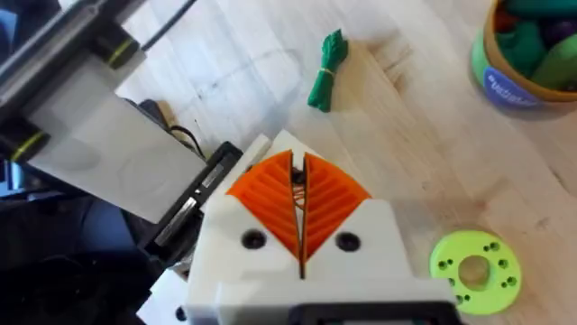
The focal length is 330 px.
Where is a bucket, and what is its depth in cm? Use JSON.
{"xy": [517, 86], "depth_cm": 30.8}
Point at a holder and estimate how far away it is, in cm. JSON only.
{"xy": [90, 148], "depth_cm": 18.4}
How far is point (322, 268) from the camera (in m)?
0.106
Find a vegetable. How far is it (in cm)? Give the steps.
Location: (326, 67)
Edge pixels: (319, 109), (339, 29)
Size in the image = √((339 − 319)² + (109 − 29)²) = 82 px
Real size ≈ 10.3 cm
Depth = focal length × real size ÷ size in the image = 330 × 10.3 ÷ 82 = 41.5 cm
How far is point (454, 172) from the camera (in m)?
0.388
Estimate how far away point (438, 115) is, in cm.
40.0
